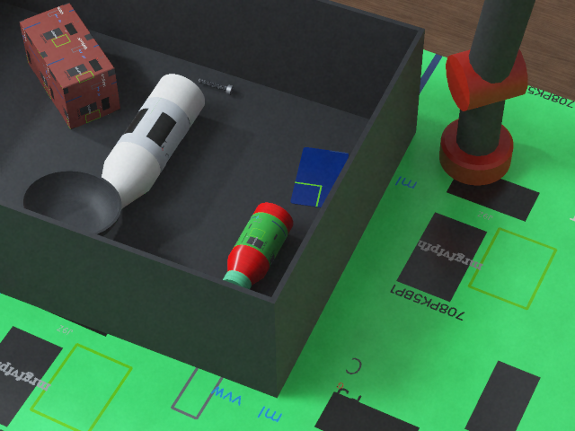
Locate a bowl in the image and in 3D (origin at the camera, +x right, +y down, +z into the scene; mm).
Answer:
[75,199], at (-233, -17, 1612)

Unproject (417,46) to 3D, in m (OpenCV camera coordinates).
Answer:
(0.141, -0.184, 1.598)

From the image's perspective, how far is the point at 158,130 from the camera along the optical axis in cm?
166.6

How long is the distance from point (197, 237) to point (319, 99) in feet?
0.807

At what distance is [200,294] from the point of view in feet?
4.679

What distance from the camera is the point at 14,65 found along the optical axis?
1810 mm

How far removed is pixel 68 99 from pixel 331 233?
0.390 metres

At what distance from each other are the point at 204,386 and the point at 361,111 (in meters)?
0.412

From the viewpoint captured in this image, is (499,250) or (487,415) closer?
(487,415)

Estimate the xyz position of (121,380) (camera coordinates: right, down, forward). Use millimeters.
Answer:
(-173, 172, 1530)

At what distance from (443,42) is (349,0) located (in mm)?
234

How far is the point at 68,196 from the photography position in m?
1.613

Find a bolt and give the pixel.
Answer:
[222,87]

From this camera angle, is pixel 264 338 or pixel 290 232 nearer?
pixel 264 338

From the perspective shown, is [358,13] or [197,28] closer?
[358,13]

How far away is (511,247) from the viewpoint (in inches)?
64.29

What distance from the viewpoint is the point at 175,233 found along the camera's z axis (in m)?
1.646

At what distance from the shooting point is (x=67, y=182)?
5.290 feet

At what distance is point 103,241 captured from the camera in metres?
1.429
